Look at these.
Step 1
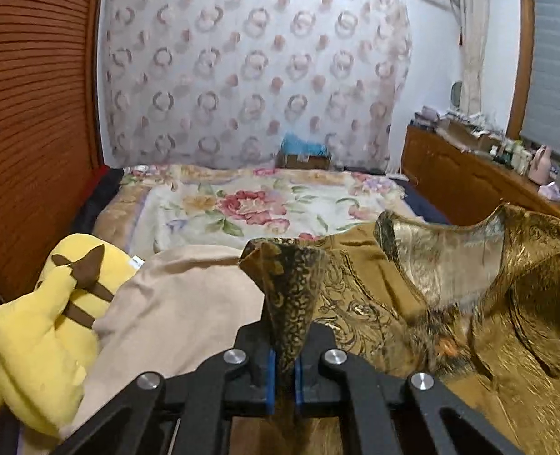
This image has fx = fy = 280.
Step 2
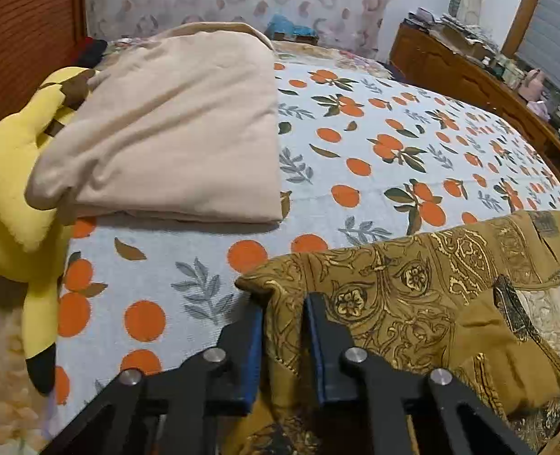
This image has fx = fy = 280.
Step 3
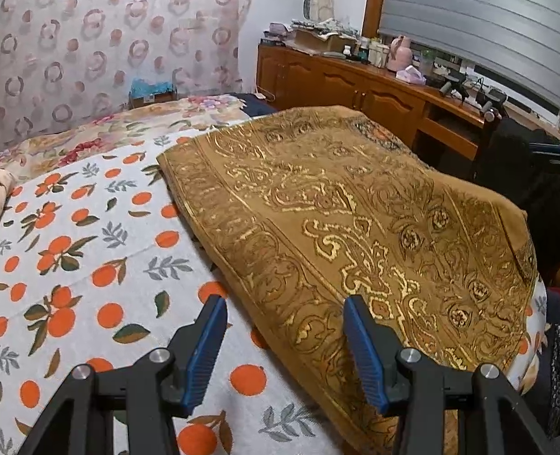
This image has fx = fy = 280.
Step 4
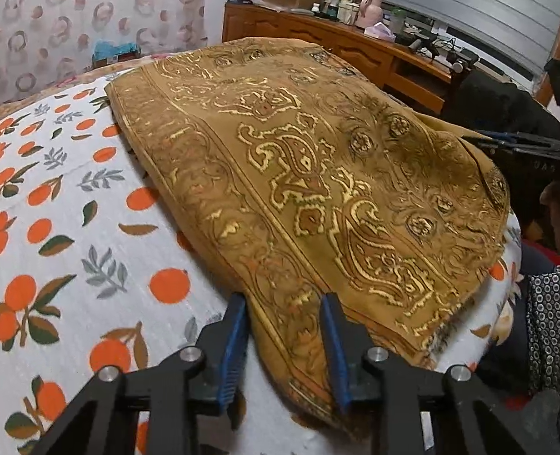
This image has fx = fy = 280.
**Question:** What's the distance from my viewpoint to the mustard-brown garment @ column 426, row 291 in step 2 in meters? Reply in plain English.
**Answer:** About 0.13m from the camera.

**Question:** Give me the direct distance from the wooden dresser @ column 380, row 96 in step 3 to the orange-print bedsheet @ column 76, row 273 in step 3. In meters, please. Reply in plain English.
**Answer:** It comes to 1.46m.

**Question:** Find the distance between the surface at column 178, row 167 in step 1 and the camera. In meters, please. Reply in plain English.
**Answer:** Roughly 1.26m.

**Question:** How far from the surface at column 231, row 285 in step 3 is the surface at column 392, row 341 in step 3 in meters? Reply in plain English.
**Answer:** They're about 0.12m apart.

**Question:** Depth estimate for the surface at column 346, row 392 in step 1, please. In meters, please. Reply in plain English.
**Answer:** About 0.06m from the camera.

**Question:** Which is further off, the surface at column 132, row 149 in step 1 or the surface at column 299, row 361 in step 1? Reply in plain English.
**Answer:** Probably the surface at column 132, row 149 in step 1.

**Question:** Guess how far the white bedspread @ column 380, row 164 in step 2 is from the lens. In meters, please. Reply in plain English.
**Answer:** Depth: 0.21m.

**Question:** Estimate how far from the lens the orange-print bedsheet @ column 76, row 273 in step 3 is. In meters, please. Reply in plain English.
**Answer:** Roughly 0.18m from the viewpoint.

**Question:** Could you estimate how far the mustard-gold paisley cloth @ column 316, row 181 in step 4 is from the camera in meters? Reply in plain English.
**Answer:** Close to 0.15m.

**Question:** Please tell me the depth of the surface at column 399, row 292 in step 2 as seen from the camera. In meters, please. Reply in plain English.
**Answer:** 0.13m from the camera.

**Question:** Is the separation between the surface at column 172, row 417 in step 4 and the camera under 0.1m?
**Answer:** yep

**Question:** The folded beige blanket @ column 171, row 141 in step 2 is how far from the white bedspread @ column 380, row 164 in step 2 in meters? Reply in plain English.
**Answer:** Around 0.16m, point to point.

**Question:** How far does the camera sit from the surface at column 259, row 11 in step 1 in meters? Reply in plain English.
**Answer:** Approximately 1.46m.

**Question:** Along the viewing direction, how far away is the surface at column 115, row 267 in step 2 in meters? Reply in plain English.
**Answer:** The depth is 0.12m.

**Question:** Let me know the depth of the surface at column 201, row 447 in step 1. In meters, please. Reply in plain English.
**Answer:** It's 0.04m away.

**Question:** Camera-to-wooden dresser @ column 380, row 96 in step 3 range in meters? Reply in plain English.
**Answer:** Around 1.25m.

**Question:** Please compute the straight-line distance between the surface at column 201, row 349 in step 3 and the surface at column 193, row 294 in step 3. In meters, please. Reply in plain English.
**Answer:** That's roughly 0.11m.

